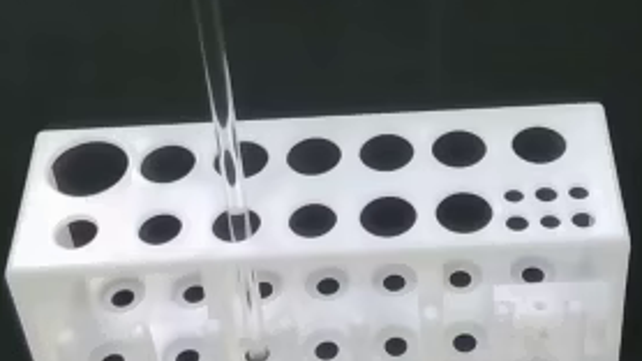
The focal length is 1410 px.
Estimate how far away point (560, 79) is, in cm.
70.4
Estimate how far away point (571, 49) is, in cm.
72.2
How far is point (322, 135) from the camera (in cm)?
55.7
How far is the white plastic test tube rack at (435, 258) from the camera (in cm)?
52.2
